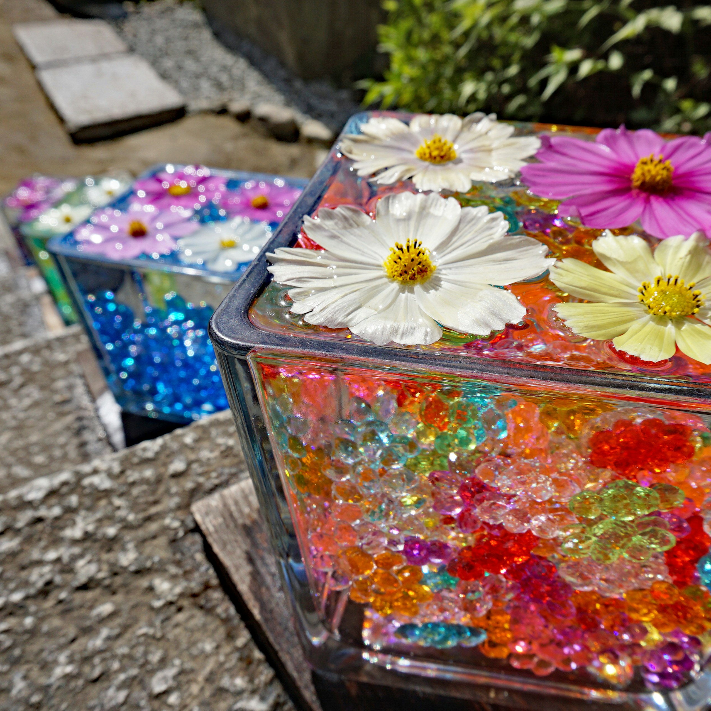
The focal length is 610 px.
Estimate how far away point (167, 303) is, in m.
0.323
